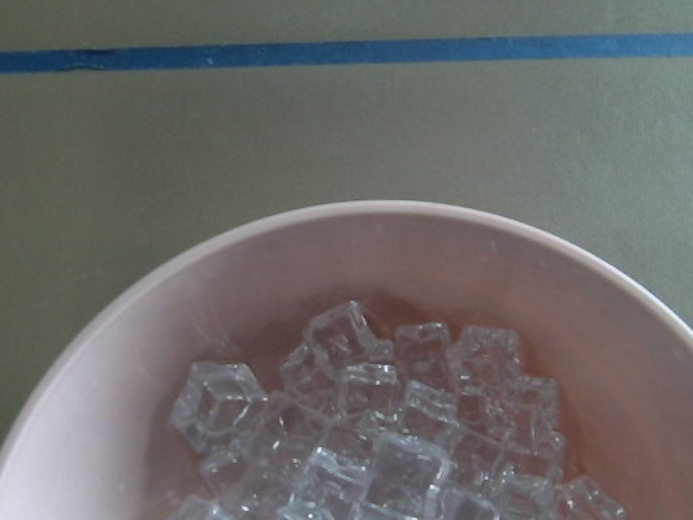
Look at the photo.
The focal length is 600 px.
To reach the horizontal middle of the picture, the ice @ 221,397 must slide right.
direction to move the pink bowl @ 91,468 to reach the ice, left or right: right
